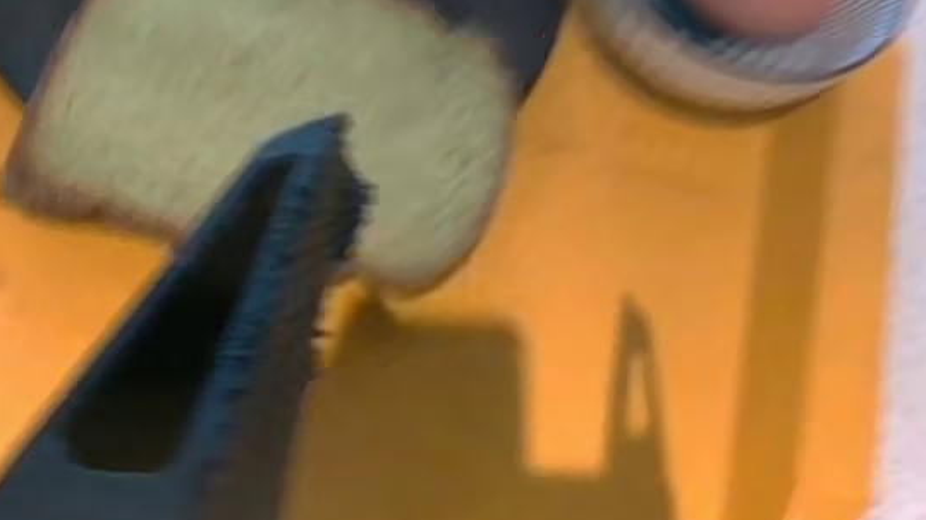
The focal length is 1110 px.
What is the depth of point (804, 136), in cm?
39.0
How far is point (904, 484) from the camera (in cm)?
36.8
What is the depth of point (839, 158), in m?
0.375
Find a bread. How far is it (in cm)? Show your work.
Pixel: (236, 38)
Endpoints: (59, 47), (500, 187)
Size in pixels = √((500 − 59)² + (187 − 47)²) = 463 px
True size ≈ 13.2 cm
Depth = focal length × true size ÷ size in pixels = 1110 × 13.2 ÷ 463 = 31.6 cm
